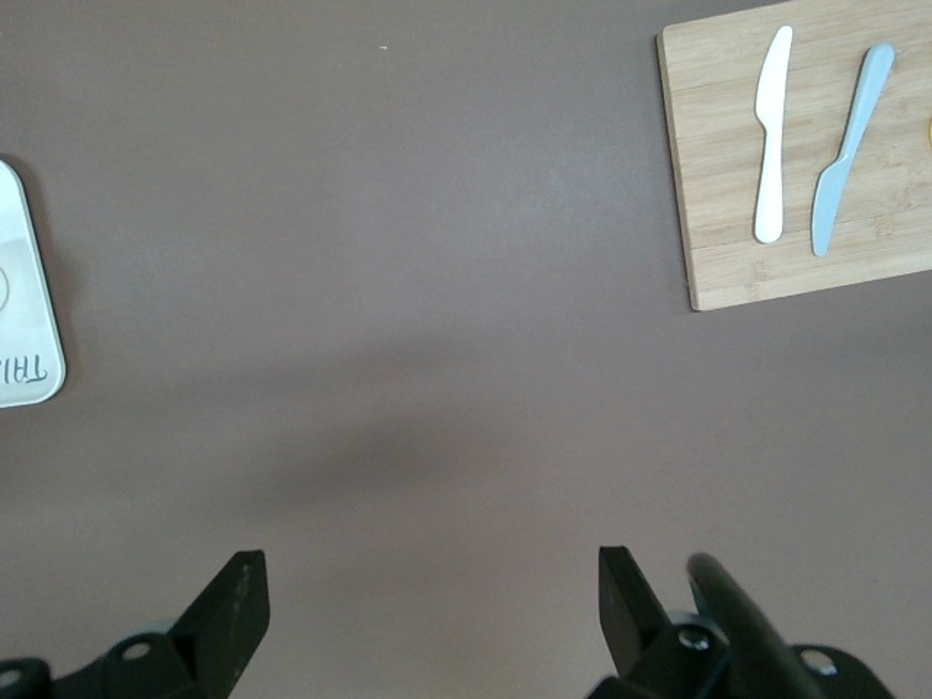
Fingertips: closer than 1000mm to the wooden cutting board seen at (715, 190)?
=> yes
